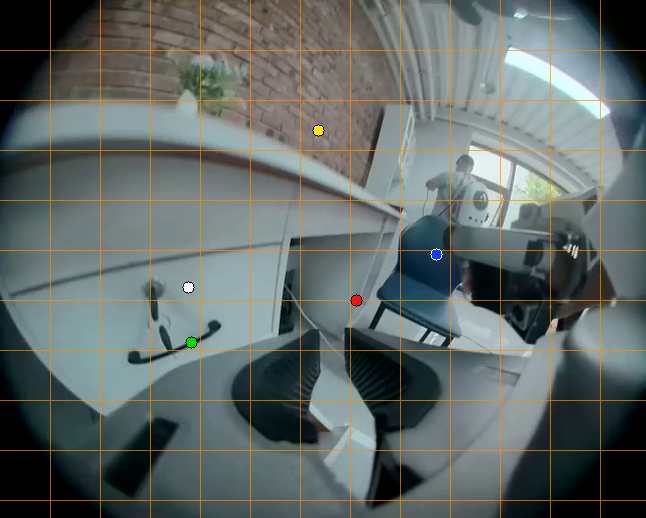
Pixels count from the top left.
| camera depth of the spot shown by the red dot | 0.774 m |
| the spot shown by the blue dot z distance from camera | 0.728 m |
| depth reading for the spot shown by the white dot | 0.117 m |
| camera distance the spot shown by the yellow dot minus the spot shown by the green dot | 0.639 m |
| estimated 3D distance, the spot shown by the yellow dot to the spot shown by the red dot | 1.027 m |
